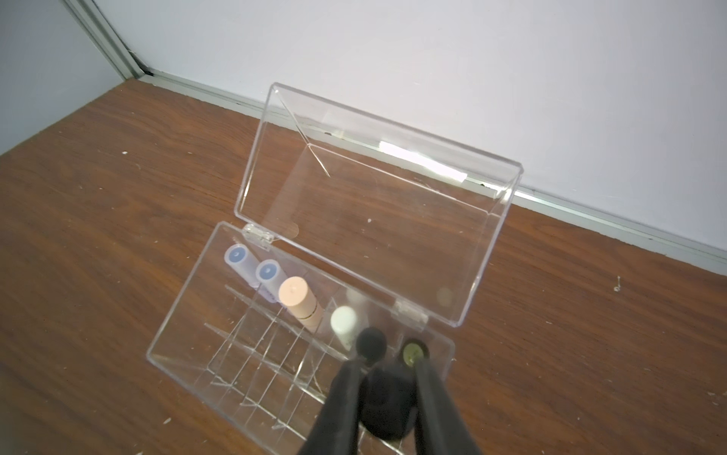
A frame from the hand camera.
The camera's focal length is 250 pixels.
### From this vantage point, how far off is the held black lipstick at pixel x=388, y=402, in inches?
3.4 inches

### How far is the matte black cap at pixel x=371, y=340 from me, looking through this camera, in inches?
6.7 inches

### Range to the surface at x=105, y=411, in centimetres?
21.2 centimetres

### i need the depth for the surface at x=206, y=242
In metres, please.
0.303 metres

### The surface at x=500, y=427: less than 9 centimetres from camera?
no

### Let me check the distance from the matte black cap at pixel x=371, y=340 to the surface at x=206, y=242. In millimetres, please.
246 millimetres

